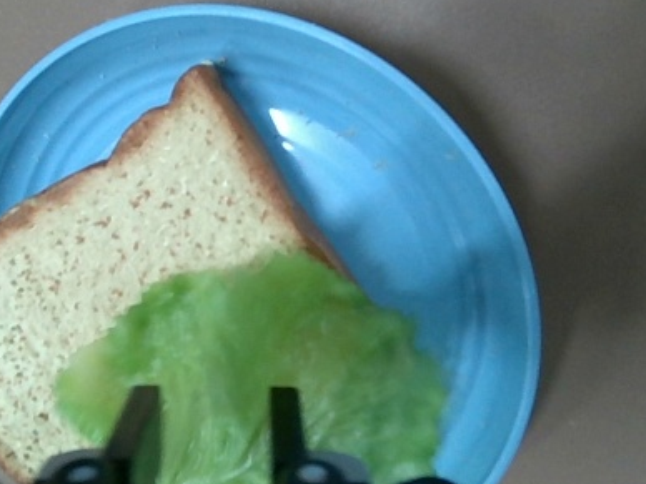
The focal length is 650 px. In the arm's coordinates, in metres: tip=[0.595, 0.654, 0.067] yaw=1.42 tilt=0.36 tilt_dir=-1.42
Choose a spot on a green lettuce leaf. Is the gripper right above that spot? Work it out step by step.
Green lettuce leaf: at (218, 338)
Going straight down, the gripper lands at: (219, 422)
Error right in the picture: about -0.006 m
Error up in the picture: about 0.015 m
Picture right, in the arm's axes = (cos(yaw), sin(yaw)) = (cos(1.42), sin(1.42)) = (0.150, 0.989)
Picture up, in the arm's axes = (-sin(yaw), cos(yaw)) = (-0.989, 0.150)
Move = error right * picture right + error up * picture up = -0.006 * (0.150, 0.989) + 0.015 * (-0.989, 0.150) = (-0.016, -0.004) m
Target = tip + move = (0.595, 0.654) + (-0.016, -0.004) = (0.579, 0.650) m
Distance to move = sqrt((-0.016)^2 + (-0.004)^2) = 0.016 m
Lined up (within 0.02 m)? 0.016 < 0.02, so yes
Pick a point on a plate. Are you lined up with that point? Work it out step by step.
Plate: at (382, 168)
Going straight down, the gripper lands at: (219, 422)
Error right in the picture: about 0.031 m
Error up in the picture: about 0.057 m
Picture right, in the arm's axes = (cos(yaw), sin(yaw)) = (cos(1.42), sin(1.42)) = (0.150, 0.989)
Picture up, in the arm's axes = (-sin(yaw), cos(yaw)) = (-0.989, 0.150)
Move = error right * picture right + error up * picture up = 0.031 * (0.150, 0.989) + 0.057 * (-0.989, 0.150) = (-0.052, 0.039) m
Target = tip + move = (0.595, 0.654) + (-0.052, 0.039) = (0.543, 0.693) m
Distance to move = sqrt((-0.052)^2 + 0.039^2) = 0.065 m
Lined up (within 0.02 m)? 0.065 >= 0.02, so no
